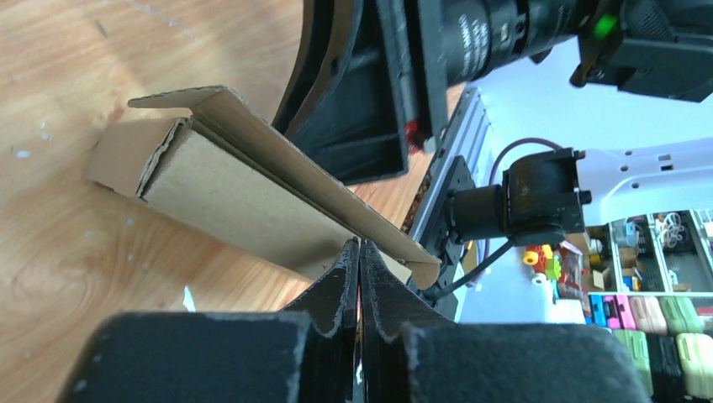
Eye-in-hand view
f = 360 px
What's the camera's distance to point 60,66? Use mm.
Roughly 154 mm
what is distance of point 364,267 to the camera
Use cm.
Roughly 11.2 cm
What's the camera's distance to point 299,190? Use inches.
Roughly 5.2 in
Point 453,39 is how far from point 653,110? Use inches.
Roughly 22.7 in
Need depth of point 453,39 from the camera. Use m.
Roughly 0.169 m
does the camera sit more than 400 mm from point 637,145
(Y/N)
Y
